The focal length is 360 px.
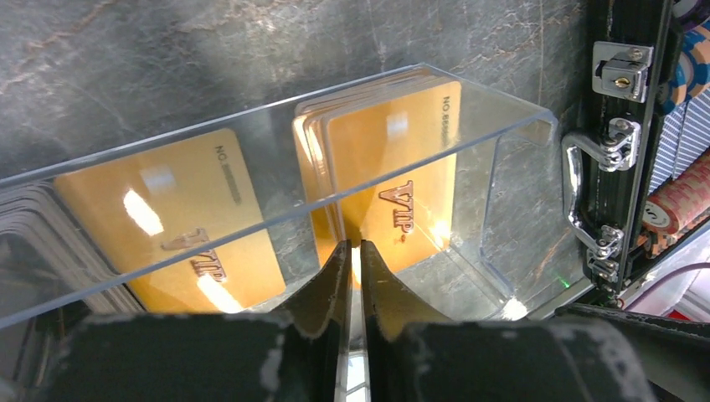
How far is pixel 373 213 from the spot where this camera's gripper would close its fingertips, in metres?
0.016

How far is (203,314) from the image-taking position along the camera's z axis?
34 mm

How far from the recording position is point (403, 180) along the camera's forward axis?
0.144 meters

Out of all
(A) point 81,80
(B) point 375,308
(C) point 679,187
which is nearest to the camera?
(B) point 375,308

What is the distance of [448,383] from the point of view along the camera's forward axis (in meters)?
0.030

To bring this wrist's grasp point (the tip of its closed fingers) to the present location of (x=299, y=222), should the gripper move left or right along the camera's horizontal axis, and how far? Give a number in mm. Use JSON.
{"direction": "left", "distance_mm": 25}

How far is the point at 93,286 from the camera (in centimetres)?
11.6

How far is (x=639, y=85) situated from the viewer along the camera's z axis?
157 mm

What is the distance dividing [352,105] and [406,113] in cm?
2.0

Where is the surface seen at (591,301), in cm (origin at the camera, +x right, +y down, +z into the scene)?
(24.8, 10.7, 38.7)

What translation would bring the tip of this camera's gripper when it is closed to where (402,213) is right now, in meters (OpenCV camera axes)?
(0.019, -0.014, 0.004)

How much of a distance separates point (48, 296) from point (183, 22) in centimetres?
9.0

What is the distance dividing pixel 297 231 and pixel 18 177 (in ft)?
0.313

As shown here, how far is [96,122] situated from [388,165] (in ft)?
0.310

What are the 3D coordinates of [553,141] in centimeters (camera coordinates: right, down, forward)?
(11.7, -3.7, 21.8)

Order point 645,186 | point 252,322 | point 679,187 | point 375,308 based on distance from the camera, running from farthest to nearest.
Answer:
point 679,187
point 645,186
point 375,308
point 252,322

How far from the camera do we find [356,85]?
5.49 inches

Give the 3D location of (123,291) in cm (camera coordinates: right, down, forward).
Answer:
(-8.8, 3.3, 13.3)

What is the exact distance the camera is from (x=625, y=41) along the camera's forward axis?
0.507 ft

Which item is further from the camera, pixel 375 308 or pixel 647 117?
pixel 647 117

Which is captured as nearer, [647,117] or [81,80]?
[81,80]

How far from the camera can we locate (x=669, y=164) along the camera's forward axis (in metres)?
0.246

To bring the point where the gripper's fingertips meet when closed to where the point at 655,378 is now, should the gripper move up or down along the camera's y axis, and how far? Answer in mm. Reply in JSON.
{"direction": "down", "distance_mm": 51}

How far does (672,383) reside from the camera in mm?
138

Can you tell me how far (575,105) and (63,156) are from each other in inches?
9.47

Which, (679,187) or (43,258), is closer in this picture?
(43,258)

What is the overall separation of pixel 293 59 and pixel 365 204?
0.059m
